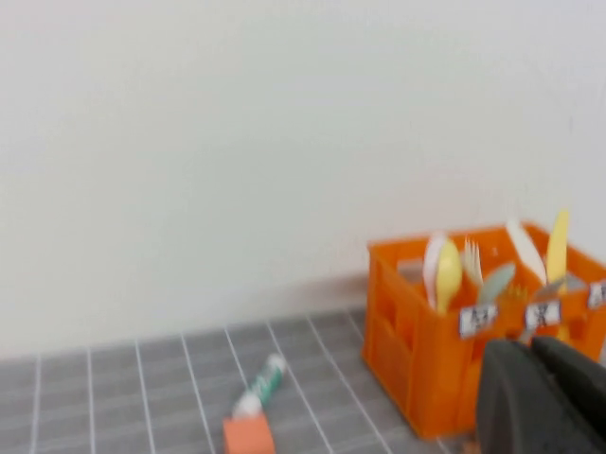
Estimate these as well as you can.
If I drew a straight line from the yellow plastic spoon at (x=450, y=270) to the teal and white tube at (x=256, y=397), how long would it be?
217 millimetres
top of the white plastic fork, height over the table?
155 millimetres
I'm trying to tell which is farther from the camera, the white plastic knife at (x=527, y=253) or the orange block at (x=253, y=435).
the white plastic knife
